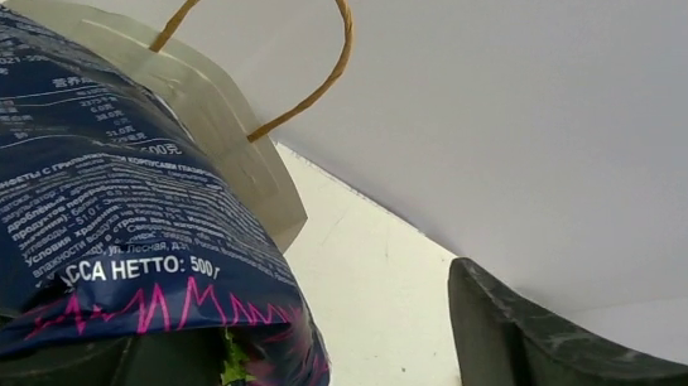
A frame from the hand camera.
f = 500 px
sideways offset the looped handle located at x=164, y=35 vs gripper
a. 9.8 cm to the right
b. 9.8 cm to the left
b. 9.8 cm to the left

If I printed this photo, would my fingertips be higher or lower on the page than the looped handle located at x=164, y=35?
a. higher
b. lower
b. lower

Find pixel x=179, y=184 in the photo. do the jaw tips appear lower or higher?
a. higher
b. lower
b. lower

